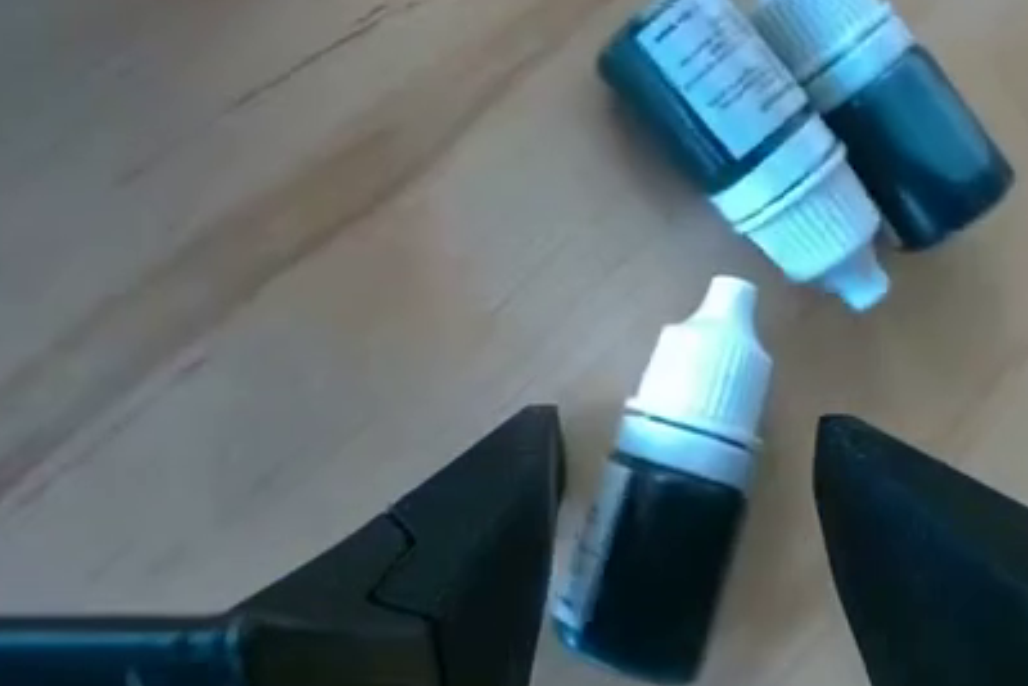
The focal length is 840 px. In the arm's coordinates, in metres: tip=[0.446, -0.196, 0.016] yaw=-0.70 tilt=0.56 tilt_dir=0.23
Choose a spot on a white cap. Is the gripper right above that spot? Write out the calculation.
White cap: pixel (702, 391)
Where the gripper would land: (702, 456)
Gap right in the image ≈ -0.006 m
Gap up in the image ≈ 0.008 m
Image right, in the arm's axes = (cos(yaw), sin(yaw)) = (cos(-0.70), sin(-0.70)) = (0.765, -0.644)
Image up, in the arm's axes = (-sin(yaw), cos(yaw)) = (0.644, 0.765)
Move = gap right × image right + gap up × image up = -0.006 × (0.765, -0.644) + 0.008 × (0.644, 0.765) = (0.001, 0.010) m
Target = tip + move = (0.446, -0.196) + (0.001, 0.010) = (0.447, -0.186) m
Distance to move = √(0.001² + 0.010²) = 0.010 m
Lined up (within 0.02 m)? 0.010 < 0.02, so yes
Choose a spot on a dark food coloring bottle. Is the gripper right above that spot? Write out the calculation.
Dark food coloring bottle: pixel (633, 610)
Where the gripper would land: (702, 456)
Gap right in the image ≈ -0.013 m
Gap up in the image ≈ -0.017 m
Image right, in the arm's axes = (cos(yaw), sin(yaw)) = (cos(-0.70), sin(-0.70)) = (0.765, -0.644)
Image up, in the arm's axes = (-sin(yaw), cos(yaw)) = (0.644, 0.765)
Move = gap right × image right + gap up × image up = -0.013 × (0.765, -0.644) + (-0.017) × (0.644, 0.765) = (-0.021, -0.005) m
Target = tip + move = (0.446, -0.196) + (-0.021, -0.005) = (0.425, -0.201) m
Distance to move = √((-0.021)² + (-0.005)²) = 0.022 m
Lined up (within 0.02 m)? 0.022 ≥ 0.02, so no
